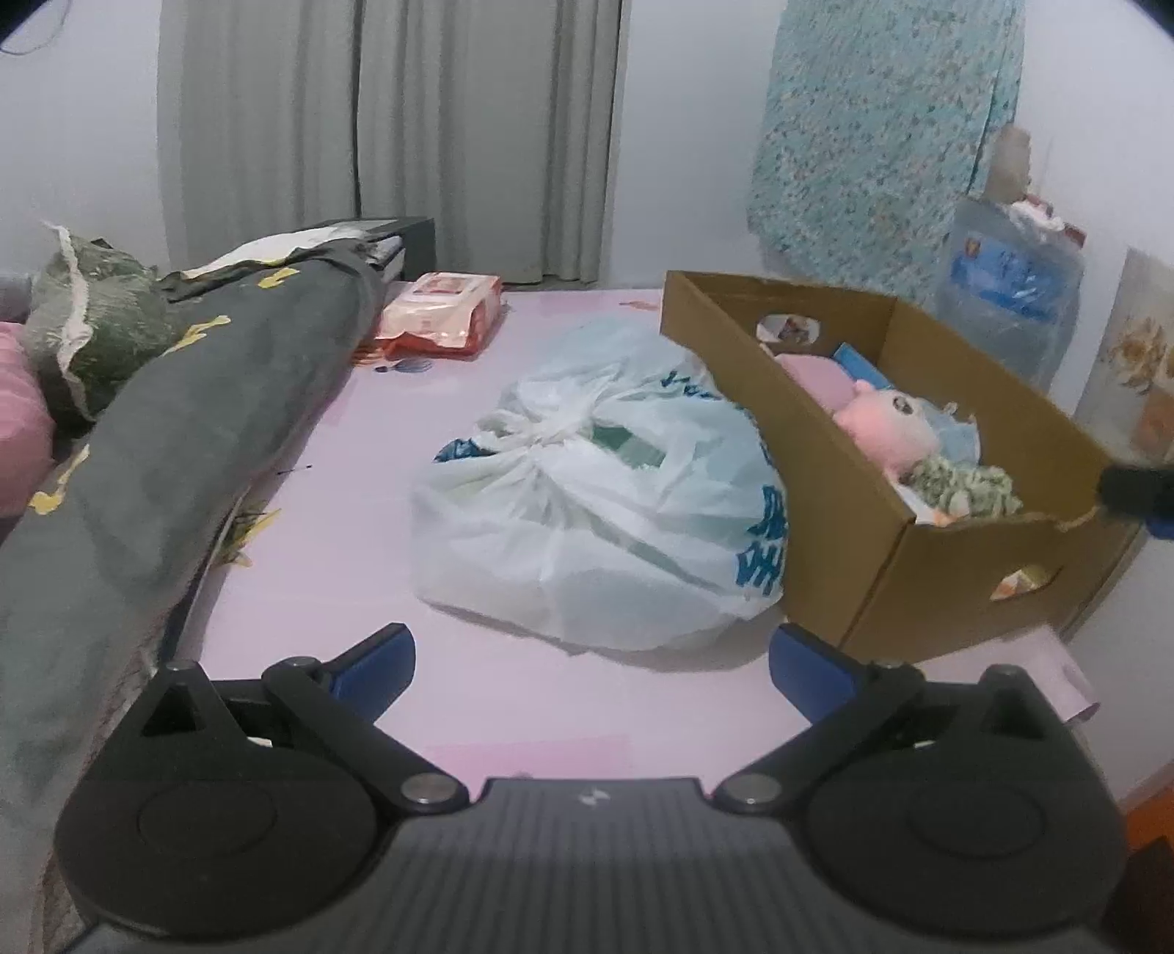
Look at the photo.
Would the pale plastic bag seen at <613, 508> make it through a 10 centimeters-wide passage? -> no
